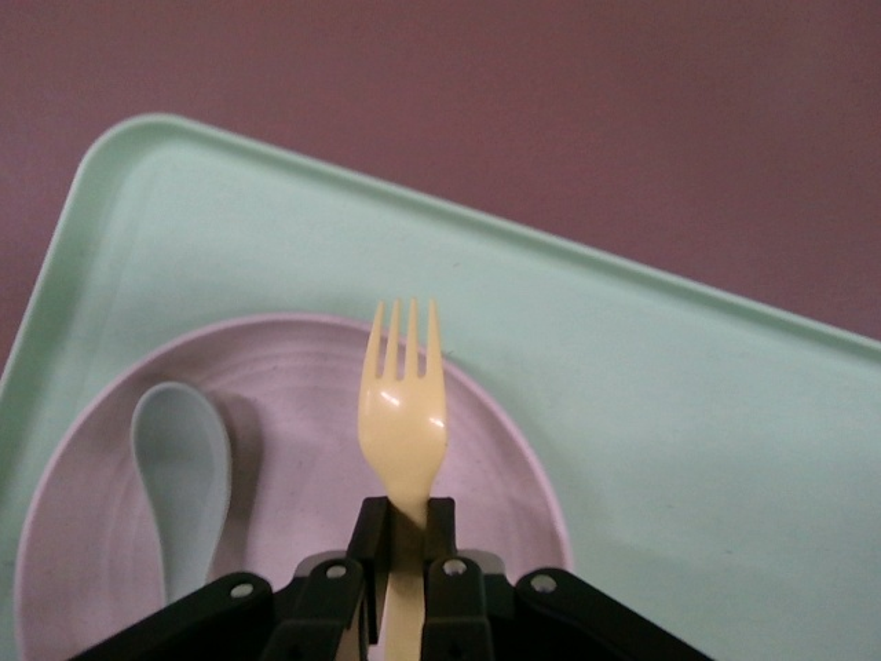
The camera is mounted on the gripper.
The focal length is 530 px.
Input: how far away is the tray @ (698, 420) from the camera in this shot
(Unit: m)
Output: 0.205 m
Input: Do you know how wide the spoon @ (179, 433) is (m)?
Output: 0.033 m
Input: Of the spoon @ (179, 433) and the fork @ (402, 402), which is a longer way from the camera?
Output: The spoon
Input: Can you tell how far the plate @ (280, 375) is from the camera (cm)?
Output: 20.8 cm
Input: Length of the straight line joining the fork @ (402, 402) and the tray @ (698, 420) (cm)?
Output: 12.2 cm
